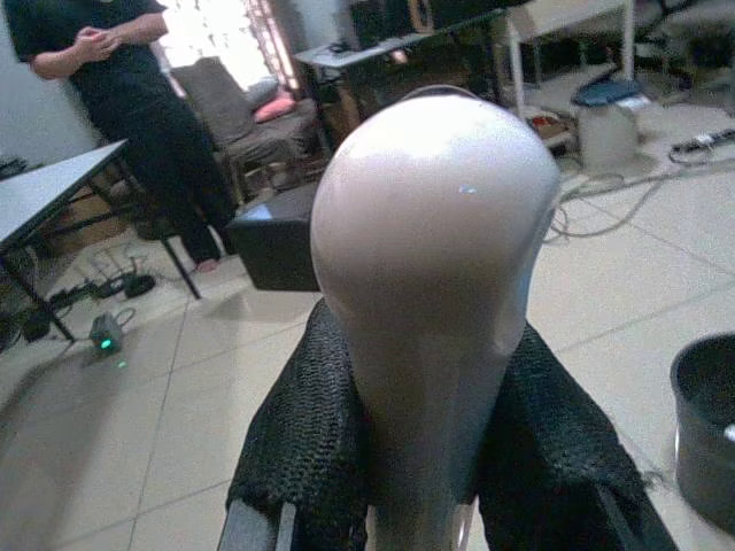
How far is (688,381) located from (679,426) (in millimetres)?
79

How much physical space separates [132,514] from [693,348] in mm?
1145

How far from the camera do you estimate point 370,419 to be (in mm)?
61

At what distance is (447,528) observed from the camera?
0.254ft

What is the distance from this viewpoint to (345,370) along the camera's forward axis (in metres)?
0.064

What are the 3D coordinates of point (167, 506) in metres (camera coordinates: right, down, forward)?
(-0.440, 0.505, 1.005)

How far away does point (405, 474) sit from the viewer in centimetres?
6.7

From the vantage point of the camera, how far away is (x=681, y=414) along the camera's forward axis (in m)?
0.696

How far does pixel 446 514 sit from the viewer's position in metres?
0.075

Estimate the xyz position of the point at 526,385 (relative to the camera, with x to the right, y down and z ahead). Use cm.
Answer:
(2.1, 1.5, 6.3)

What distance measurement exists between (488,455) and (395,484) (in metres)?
0.014

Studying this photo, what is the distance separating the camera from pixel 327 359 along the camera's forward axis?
0.216 feet

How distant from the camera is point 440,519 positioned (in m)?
0.075

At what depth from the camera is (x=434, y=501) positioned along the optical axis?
71 mm

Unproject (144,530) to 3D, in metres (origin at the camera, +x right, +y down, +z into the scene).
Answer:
(-0.475, 0.540, 0.974)
